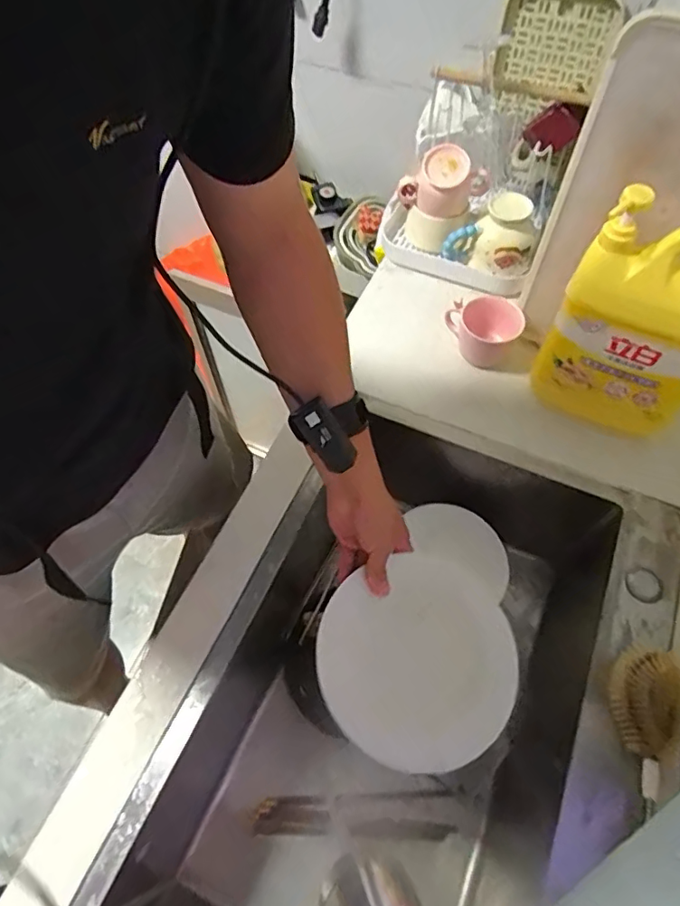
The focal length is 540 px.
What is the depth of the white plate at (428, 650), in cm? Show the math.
Opposite edges: (417, 553), (417, 774)
True span: about 23.7 cm
Apparent span = 774 - 553 = 221 px
Distance = focal length * true span / apparent span = 540 * 23.7 / 221 = 57.9 cm
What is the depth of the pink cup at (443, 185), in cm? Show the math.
Opposite edges: (444, 142), (443, 218)
True span: about 11.1 cm
Apparent span = sqrt((444 - 443)^2 + (218 - 142)^2) = 76 px
Distance = focal length * true span / apparent span = 540 * 11.1 / 76 = 78.9 cm
